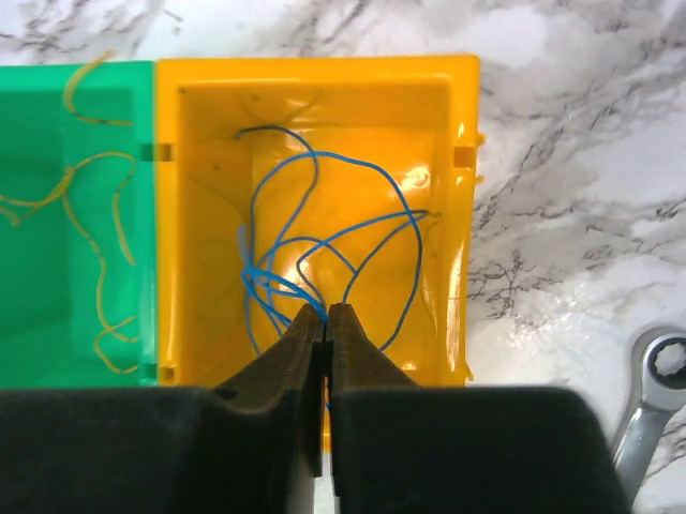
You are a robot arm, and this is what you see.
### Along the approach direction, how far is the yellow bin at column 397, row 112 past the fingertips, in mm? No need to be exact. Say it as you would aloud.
Eighty-eight millimetres.

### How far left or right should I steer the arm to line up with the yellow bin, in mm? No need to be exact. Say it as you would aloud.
Right twenty-nine millimetres.

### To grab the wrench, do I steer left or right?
Right.

